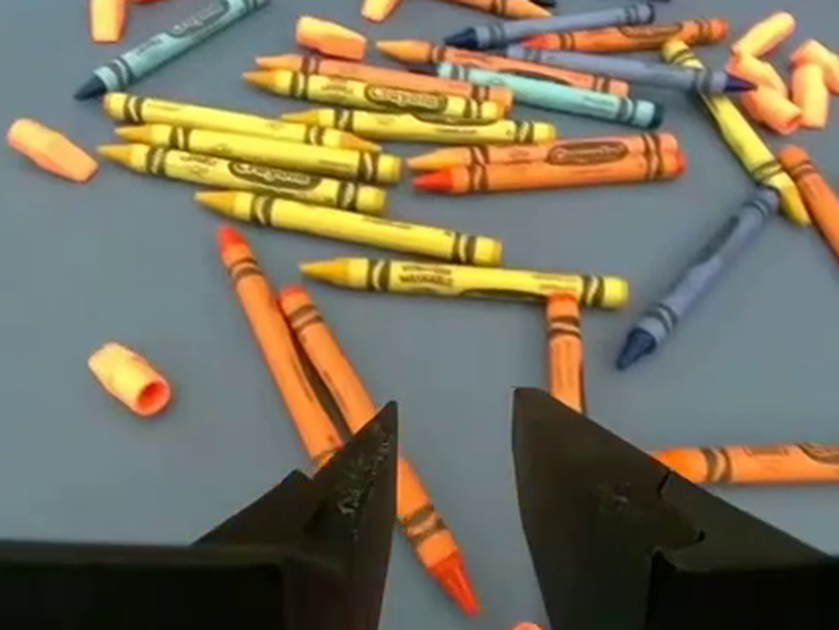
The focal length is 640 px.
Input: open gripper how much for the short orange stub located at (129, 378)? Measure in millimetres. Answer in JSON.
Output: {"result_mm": 11}
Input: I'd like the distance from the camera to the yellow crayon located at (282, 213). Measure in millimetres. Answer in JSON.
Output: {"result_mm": 189}
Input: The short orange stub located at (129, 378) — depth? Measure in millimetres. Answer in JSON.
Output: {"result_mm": 152}
